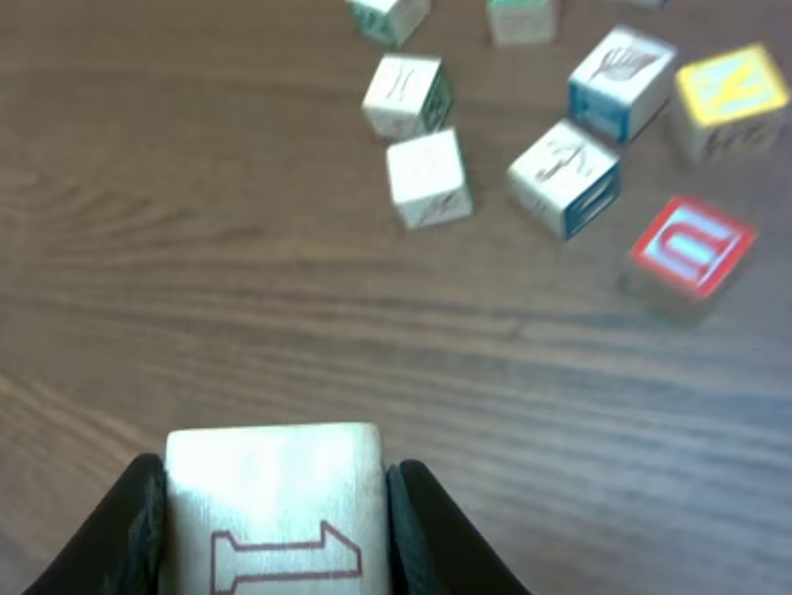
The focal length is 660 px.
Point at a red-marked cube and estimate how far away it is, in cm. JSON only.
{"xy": [693, 246], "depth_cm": 23.0}
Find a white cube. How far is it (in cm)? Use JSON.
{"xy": [425, 171], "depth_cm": 28.6}
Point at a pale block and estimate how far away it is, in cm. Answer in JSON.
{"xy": [277, 490], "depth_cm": 8.2}
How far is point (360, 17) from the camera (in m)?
0.360
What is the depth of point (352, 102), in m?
0.359
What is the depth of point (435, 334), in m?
0.286
